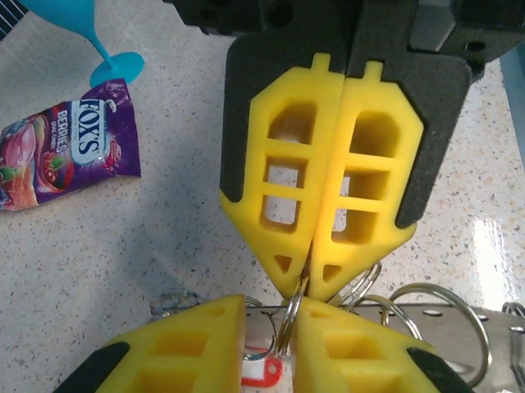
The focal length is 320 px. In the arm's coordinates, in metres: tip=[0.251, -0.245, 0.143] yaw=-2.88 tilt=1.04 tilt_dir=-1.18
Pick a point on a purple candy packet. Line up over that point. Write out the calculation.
Purple candy packet: pixel (66, 155)
Going straight down, the gripper lands at: (277, 323)
Offset right in the picture ~ -0.219 m
Offset up in the picture ~ 0.169 m
Picture right, in the arm's axes = (cos(yaw), sin(yaw)) = (cos(-2.88), sin(-2.88)) = (-0.966, -0.259)
Picture up, in the arm's axes = (-sin(yaw), cos(yaw)) = (0.259, -0.966)
Move = offset right * picture right + offset up * picture up = -0.219 * (-0.966, -0.259) + 0.169 * (0.259, -0.966) = (0.255, -0.107) m
Target = tip + move = (0.251, -0.245) + (0.255, -0.107) = (0.506, -0.352) m
Length of the move = sqrt(0.255**2 + (-0.107)**2) = 0.277 m
Lined up before the move (within 0.02 m)? 0.277 >= 0.02, so no
